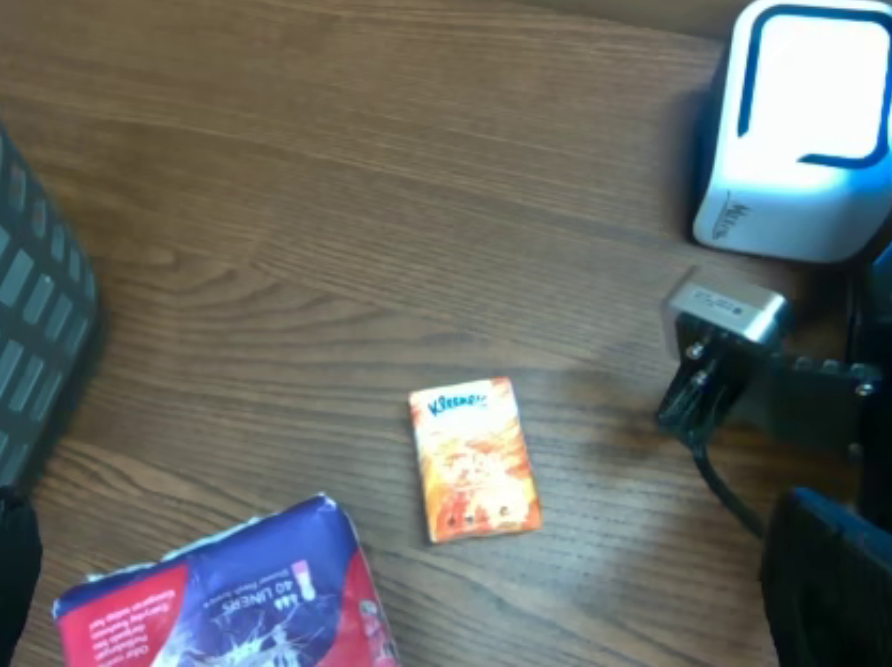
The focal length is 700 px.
Query: Is the small orange packet at [467, 432]'s pixel column index in the image higher than the red-and-blue liner pack's?
1) no 2) yes
Result: 2
Query: Would a robot that believes the small orange packet at [467, 432] is further left than the red-and-blue liner pack in this view be mistaken?
1) no 2) yes
Result: 2
Query: A scanner reads this picture one horizontal line at a time, beginning with the top line. Which of the red-and-blue liner pack or the small orange packet at [467, 432] does it reach first?
1) the small orange packet 2) the red-and-blue liner pack
Result: 1
Query: If y increases upward from the bottom of the image, is the y of the small orange packet at [467, 432] minus the y of the red-and-blue liner pack negative or positive?
1) positive 2) negative
Result: 1
